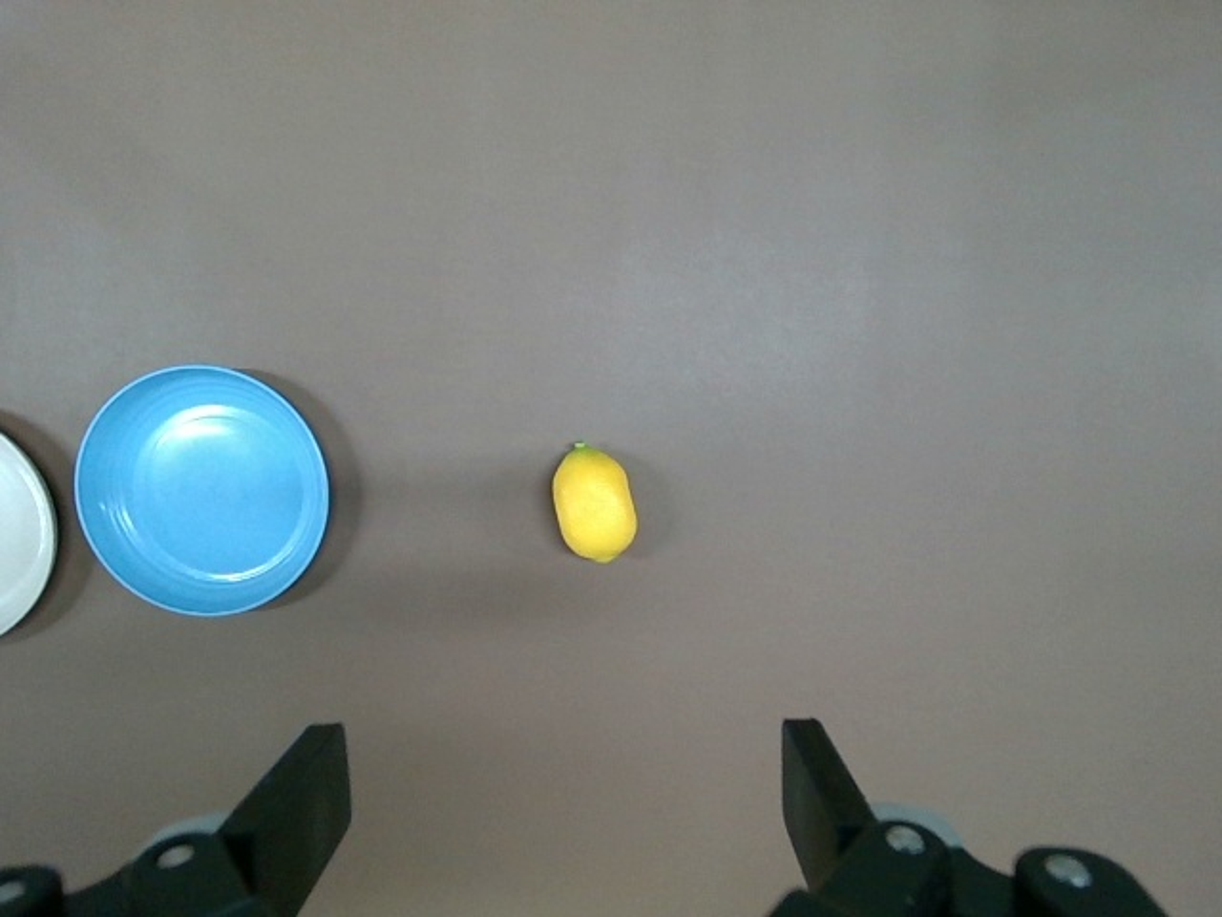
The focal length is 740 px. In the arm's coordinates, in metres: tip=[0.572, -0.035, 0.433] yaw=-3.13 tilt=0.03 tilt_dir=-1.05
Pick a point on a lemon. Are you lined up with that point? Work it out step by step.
Lemon: at (596, 514)
Going straight down, the gripper lands at: (604, 498)
Gap right in the image: about -0.006 m
Gap up in the image: about -0.012 m
Image right, in the arm's axes = (cos(yaw), sin(yaw)) = (cos(-3.13), sin(-3.13)) = (-1.000, -0.012)
Image up, in the arm's axes = (-sin(yaw), cos(yaw)) = (0.012, -1.000)
Move = gap right * image right + gap up * image up = -0.006 * (-1.000, -0.012) + (-0.012) * (0.012, -1.000) = (0.006, 0.012) m
Goal = tip + move = (0.572, -0.035) + (0.006, 0.012) = (0.578, -0.023) m
Length of the move = sqrt(0.006^2 + 0.012^2) = 0.013 m
Lined up (within 0.02 m)? 0.013 < 0.02, so yes
